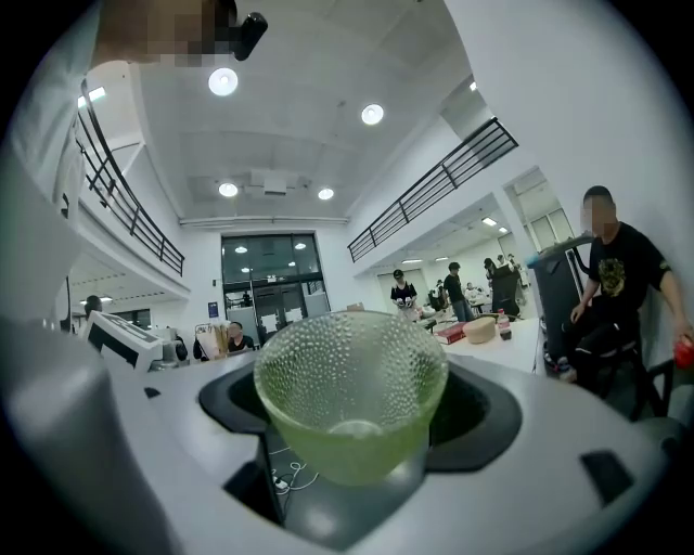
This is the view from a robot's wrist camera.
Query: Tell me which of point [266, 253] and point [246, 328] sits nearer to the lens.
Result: point [246, 328]
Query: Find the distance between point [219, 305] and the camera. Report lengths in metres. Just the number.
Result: 4.12
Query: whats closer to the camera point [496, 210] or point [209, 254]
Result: point [496, 210]
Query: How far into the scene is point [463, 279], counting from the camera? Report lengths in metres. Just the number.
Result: 6.52
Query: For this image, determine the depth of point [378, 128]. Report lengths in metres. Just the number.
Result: 3.80
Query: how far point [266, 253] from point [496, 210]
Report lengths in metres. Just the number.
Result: 7.42
